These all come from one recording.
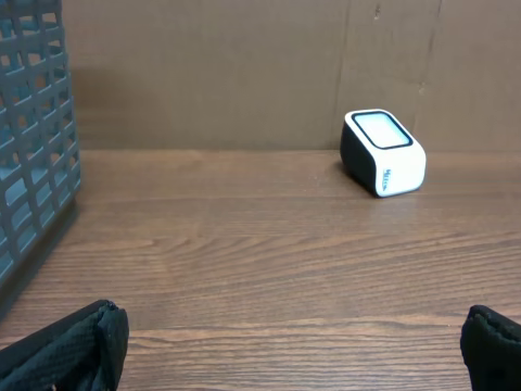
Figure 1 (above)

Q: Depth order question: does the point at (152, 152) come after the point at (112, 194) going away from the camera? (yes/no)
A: Yes.
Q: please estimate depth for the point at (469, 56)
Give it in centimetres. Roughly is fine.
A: 56 cm.
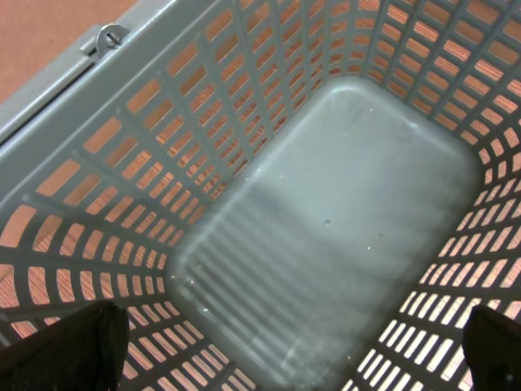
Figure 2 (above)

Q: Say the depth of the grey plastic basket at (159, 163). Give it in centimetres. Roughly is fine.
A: 28 cm.
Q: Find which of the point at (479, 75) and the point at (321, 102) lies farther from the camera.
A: The point at (321, 102).
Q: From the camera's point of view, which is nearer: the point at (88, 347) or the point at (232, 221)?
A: The point at (88, 347).
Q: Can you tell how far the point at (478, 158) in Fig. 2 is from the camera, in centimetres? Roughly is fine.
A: 40 cm.
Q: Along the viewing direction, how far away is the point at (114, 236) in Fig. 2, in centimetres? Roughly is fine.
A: 29 cm.
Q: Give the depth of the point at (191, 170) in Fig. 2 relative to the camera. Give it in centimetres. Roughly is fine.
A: 33 cm.
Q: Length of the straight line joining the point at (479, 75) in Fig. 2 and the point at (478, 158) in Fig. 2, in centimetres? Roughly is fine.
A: 12 cm.
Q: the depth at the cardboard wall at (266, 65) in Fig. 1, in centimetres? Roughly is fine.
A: 57 cm.
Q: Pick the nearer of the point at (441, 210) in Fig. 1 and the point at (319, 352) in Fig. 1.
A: The point at (319, 352) in Fig. 1.
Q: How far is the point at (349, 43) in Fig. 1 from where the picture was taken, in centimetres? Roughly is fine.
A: 55 cm.
